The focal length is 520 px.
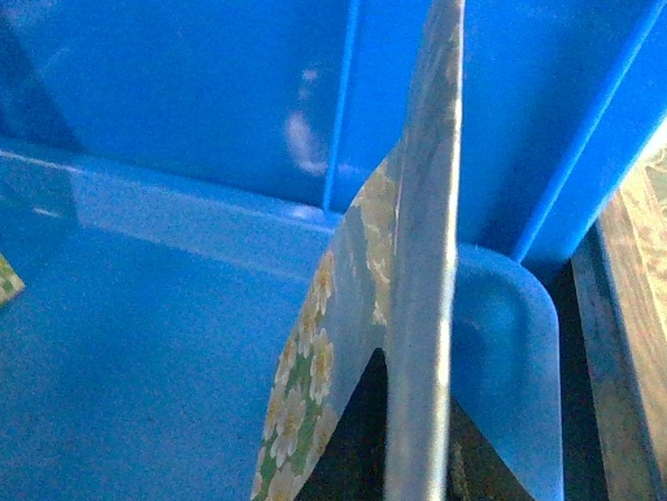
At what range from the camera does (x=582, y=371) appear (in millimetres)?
246

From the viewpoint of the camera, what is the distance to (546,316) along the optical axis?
0.225 metres

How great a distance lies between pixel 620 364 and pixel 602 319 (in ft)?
0.085

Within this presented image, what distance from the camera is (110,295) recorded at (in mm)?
255

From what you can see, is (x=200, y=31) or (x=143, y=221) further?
(x=143, y=221)

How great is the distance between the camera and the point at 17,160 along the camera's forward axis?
27.9 centimetres

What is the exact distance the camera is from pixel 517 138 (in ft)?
0.700

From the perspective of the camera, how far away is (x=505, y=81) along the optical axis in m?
0.198

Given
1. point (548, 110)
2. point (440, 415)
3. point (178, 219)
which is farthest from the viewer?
point (178, 219)

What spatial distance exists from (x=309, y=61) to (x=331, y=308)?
0.356 feet

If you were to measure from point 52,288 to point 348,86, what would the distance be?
17.0cm

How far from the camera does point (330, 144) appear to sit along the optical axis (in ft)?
0.778

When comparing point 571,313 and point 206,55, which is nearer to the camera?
point 206,55

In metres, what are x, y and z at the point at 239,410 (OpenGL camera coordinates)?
(-0.039, -0.067, -0.219)

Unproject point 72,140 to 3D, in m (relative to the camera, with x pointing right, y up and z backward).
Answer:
(-0.137, 0.057, -0.277)

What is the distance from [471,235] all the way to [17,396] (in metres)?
0.211

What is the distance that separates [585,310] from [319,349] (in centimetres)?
15.7

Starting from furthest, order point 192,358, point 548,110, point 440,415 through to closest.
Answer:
1. point 192,358
2. point 548,110
3. point 440,415

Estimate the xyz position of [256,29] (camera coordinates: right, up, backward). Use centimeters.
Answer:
(-3.1, 8.8, -20.9)

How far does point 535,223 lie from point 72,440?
215 millimetres

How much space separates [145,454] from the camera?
0.204m

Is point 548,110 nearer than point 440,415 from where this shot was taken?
No

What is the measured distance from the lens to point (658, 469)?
184 millimetres
